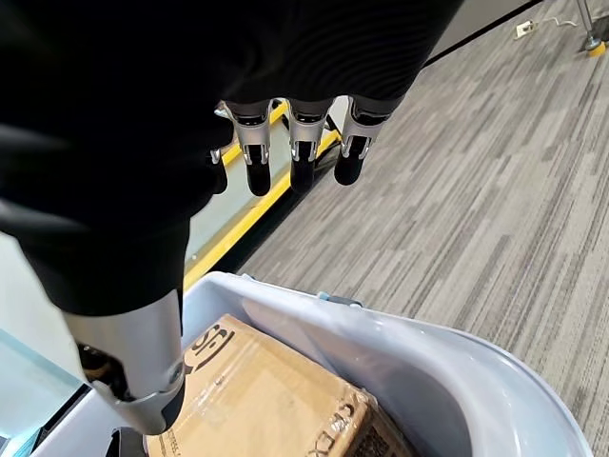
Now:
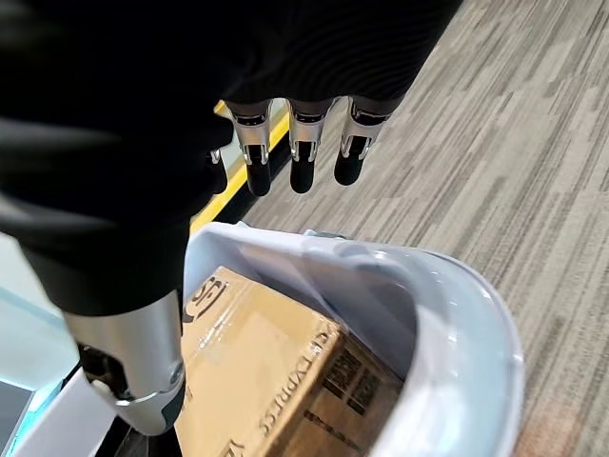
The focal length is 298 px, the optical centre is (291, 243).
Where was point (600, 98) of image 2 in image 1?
[599, 163]
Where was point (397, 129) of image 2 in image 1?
[398, 185]
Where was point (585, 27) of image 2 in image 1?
[577, 98]
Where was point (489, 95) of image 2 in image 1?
[488, 157]
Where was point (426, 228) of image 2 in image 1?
[432, 283]
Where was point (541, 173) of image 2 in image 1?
[547, 233]
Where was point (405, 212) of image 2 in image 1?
[410, 266]
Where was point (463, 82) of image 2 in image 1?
[462, 144]
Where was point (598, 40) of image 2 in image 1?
[591, 109]
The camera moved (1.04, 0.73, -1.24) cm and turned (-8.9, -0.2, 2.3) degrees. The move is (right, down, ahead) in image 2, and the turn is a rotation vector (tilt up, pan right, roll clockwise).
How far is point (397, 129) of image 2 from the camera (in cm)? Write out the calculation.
In image 1: (398, 185)
Lens distortion: small
Without the rotation = (398, 185) rotated by (8.9, 0.2, -2.3) degrees = (401, 130)
Shift in x = 401 − 397 = 4 px, too small to triangulate
Depth ≈ 107.1 cm
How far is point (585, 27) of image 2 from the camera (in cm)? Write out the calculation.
In image 1: (577, 98)
Lens distortion: too large to triangulate
Depth ≈ 76.6 cm
